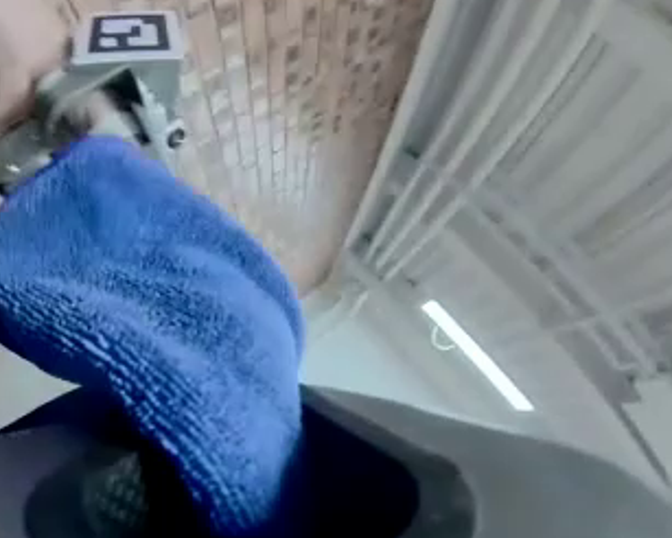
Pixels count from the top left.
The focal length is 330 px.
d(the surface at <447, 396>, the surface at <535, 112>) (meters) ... 3.47
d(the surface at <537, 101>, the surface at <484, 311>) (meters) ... 2.35
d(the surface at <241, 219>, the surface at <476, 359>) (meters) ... 2.25
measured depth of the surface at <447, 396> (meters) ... 3.97
